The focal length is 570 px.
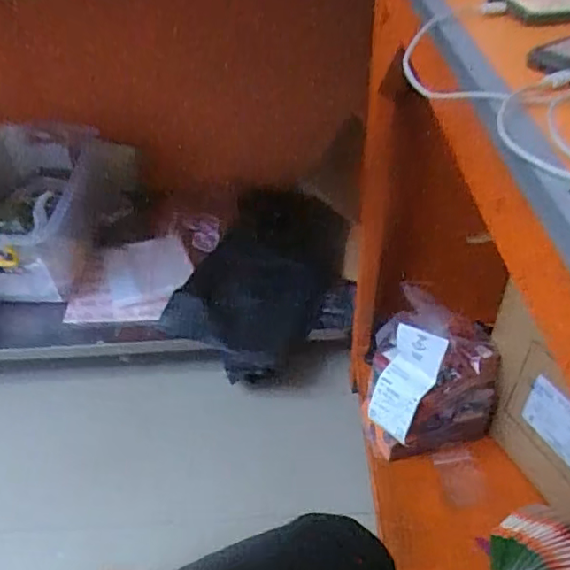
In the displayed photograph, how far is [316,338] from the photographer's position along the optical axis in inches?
50.42

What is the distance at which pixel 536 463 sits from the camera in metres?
0.873

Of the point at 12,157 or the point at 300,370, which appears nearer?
the point at 300,370

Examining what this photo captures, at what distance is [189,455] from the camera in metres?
1.330

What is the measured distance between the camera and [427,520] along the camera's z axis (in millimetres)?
915

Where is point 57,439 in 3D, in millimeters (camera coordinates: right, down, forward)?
(-545, 371, 1346)

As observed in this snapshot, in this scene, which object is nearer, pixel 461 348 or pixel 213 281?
pixel 461 348

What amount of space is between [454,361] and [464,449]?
0.606ft

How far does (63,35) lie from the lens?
3.247 ft

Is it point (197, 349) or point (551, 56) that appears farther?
point (197, 349)

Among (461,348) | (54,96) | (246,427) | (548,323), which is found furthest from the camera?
(246,427)

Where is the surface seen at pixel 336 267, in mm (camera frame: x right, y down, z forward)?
(118, -36, 1317)

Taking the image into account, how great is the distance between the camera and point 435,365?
846mm

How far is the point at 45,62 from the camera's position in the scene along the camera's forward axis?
107.6cm

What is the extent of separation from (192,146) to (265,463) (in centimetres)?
73.2

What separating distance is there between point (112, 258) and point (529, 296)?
979 millimetres

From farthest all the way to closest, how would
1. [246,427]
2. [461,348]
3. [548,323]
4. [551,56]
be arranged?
[246,427] → [461,348] → [548,323] → [551,56]

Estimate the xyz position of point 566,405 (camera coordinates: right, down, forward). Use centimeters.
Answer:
(41.1, 17.7, 82.0)

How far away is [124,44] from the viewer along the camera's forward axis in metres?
0.951

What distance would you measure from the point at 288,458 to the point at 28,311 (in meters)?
0.672

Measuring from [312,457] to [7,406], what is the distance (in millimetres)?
730

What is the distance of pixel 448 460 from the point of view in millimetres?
954

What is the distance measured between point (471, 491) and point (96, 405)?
87.3 cm
